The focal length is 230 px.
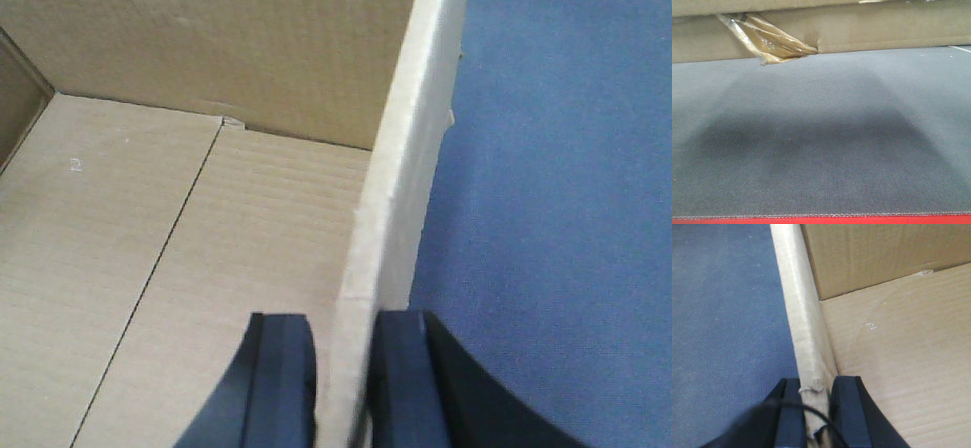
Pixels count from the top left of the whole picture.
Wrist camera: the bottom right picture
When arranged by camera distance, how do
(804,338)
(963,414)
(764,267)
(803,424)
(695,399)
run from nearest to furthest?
(803,424)
(804,338)
(963,414)
(695,399)
(764,267)

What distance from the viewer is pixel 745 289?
0.500 meters

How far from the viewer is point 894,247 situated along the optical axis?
273 mm

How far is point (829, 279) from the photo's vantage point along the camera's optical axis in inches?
11.74

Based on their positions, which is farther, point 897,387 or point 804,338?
point 897,387

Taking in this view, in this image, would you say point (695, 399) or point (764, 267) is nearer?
point (695, 399)

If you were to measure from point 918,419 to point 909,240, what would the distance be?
0.201m

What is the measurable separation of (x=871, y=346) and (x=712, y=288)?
38.3 centimetres

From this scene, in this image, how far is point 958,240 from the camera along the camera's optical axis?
0.925ft

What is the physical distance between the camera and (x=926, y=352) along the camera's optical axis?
0.283 meters

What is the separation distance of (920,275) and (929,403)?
17.0 cm

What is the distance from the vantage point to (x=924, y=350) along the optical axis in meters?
0.284

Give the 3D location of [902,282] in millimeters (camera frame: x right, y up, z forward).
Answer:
(121, 60, 324)

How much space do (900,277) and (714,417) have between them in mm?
351

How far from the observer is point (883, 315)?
30.9cm

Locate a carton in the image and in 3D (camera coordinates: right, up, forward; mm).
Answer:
(891,364), at (93, -47, 282)

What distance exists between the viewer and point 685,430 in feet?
1.182

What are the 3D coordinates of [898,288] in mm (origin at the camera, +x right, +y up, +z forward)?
(115, 51, 321)
